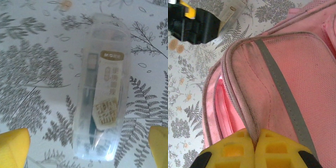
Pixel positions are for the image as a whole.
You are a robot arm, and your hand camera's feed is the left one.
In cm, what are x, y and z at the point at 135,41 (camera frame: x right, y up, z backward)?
(5.4, 4.5, -14.2)

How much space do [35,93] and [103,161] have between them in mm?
103

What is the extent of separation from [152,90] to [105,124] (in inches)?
2.34

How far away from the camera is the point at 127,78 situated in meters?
0.14

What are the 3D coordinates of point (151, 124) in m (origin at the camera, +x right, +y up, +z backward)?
(0.068, -0.041, -0.135)

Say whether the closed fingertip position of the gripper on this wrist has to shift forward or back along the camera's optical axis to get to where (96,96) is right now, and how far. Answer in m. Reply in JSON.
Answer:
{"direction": "forward", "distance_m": 0.034}

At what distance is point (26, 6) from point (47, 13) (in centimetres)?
2.9

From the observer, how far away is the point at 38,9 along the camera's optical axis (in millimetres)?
159

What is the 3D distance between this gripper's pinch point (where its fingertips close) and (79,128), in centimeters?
4.1

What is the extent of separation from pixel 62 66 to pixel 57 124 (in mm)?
63

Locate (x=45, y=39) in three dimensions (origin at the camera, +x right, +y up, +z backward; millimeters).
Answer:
(-44, 51, -155)

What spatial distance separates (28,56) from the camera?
0.16m

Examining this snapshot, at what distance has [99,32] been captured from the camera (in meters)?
0.14

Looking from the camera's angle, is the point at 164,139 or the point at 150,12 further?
the point at 150,12

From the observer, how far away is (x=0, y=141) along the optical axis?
7.3 cm

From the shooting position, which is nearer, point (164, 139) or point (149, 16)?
point (164, 139)

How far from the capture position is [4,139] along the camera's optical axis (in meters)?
0.08

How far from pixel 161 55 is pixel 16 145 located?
0.485ft

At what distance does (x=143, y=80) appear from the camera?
5.46 inches

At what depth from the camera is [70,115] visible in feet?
0.48

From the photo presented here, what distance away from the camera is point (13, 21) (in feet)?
0.53

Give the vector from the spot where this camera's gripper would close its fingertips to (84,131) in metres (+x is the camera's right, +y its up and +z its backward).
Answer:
(-0.003, -0.010, -0.036)

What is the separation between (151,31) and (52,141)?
0.515 ft

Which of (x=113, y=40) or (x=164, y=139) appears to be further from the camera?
(x=113, y=40)

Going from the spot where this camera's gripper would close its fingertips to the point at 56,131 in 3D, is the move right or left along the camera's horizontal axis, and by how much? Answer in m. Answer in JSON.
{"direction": "left", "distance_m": 0.034}
